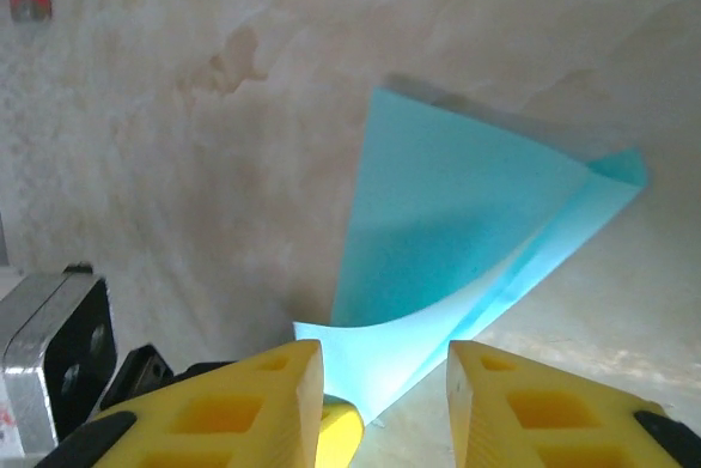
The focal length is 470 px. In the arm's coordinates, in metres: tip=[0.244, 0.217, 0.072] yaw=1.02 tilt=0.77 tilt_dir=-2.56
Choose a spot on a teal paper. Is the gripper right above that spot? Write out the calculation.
Teal paper: pixel (471, 210)
Going straight down, the gripper lands at: (522, 280)
Gap right in the picture ≈ -0.017 m
Gap up in the picture ≈ 0.019 m
Picture right, in the arm's axes = (cos(yaw), sin(yaw)) = (cos(1.02), sin(1.02)) = (0.523, 0.852)
Picture up, in the arm's axes = (-sin(yaw), cos(yaw)) = (-0.852, 0.523)
Move = gap right · picture right + gap up · picture up = -0.017 · (0.523, 0.852) + 0.019 · (-0.852, 0.523) = (-0.025, -0.005) m
New position = tip + move = (0.244, 0.217) + (-0.025, -0.005) = (0.219, 0.212) m
Length of the move = √((-0.025)² + (-0.005)²) = 0.025 m
Lined up (within 0.02 m)? 0.025 ≥ 0.02, so no
